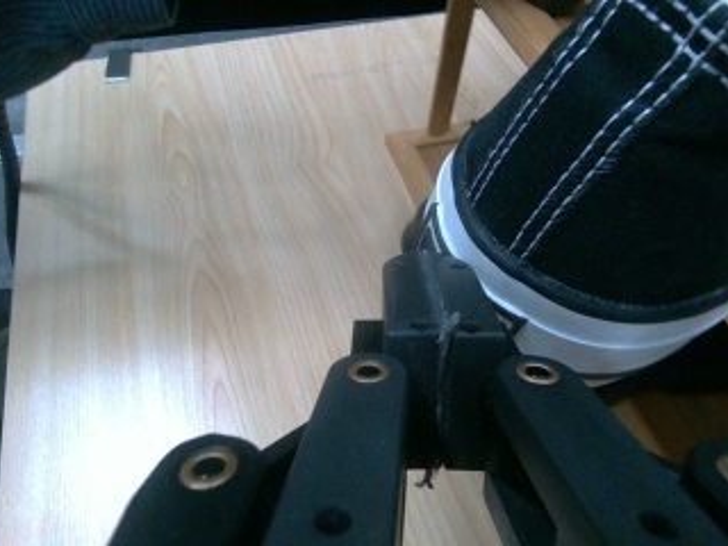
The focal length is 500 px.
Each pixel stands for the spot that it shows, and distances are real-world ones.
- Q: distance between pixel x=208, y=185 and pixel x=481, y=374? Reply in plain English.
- They're about 14.6 inches apart.
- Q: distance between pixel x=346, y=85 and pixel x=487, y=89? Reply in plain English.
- They're about 5.6 inches apart.
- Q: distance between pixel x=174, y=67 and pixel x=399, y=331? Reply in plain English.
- They're about 19.8 inches apart.
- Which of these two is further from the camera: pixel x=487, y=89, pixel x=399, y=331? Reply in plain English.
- That would be pixel x=487, y=89.
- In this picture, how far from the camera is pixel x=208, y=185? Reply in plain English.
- Roughly 16.1 inches from the viewpoint.
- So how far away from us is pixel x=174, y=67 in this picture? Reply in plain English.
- About 19.4 inches from the camera.
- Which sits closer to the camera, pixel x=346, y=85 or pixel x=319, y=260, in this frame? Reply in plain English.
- Pixel x=319, y=260, by the look of it.
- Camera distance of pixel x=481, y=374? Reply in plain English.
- The camera is 3.1 inches from pixel x=481, y=374.
